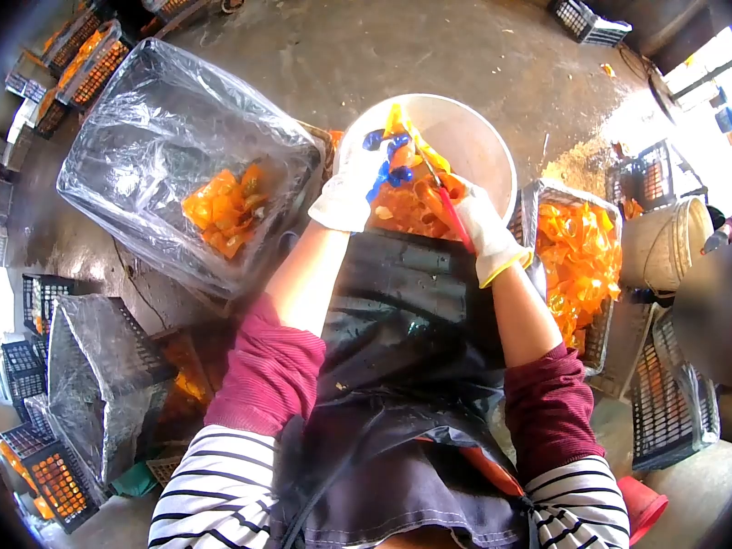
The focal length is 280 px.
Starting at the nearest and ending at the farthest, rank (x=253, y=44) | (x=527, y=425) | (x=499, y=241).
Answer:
(x=527, y=425) → (x=499, y=241) → (x=253, y=44)

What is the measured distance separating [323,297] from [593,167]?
105.9 cm

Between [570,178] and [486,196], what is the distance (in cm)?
67.8

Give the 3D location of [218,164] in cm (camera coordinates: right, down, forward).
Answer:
(-34.1, -25.0, 54.9)

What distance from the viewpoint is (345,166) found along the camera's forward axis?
30.8cm

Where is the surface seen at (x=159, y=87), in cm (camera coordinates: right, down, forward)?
(-39.1, -34.5, 32.9)

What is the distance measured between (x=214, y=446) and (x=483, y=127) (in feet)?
1.982

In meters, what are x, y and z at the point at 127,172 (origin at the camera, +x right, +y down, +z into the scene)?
(-0.472, -0.195, 0.375)

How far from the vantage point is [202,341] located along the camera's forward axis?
68.5cm

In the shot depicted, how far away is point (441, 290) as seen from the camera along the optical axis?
0.352 meters

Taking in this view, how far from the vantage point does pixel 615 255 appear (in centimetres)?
49.3

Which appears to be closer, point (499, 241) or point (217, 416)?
point (217, 416)

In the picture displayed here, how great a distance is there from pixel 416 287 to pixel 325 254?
12.3cm

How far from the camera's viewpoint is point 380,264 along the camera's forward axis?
0.351m

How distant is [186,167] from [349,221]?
0.450 meters

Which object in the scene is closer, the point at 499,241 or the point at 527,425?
the point at 527,425

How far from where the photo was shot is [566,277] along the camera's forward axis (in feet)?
1.761

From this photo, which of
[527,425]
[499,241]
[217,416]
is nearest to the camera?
[217,416]

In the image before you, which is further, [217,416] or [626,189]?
[626,189]

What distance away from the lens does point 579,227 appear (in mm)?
502

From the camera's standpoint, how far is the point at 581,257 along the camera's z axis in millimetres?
499

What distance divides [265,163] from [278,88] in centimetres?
44.8

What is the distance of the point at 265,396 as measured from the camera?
0.700 feet
